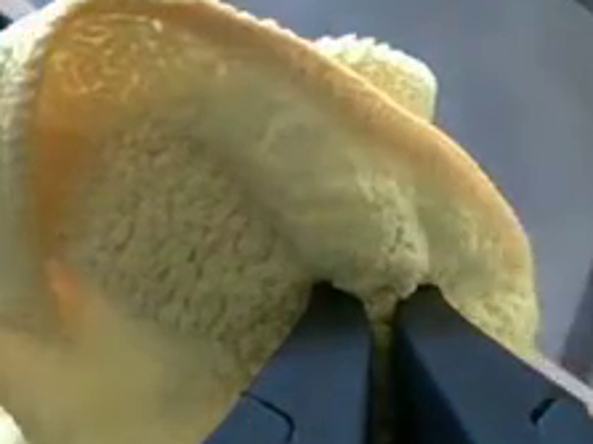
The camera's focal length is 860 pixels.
The camera is separated from the yellow towel at pixel (211, 229) by 11 centimetres.
The distance from the camera to the point at (362, 1) is 171 centimetres.
By my estimate, the point at (43, 440) is 13 centimetres from the camera.
The yellow towel at pixel (211, 229) lies at a distance from the point at (296, 67) of about 2 centimetres.
The picture puts the point at (317, 118) at a depth of 10 centimetres.
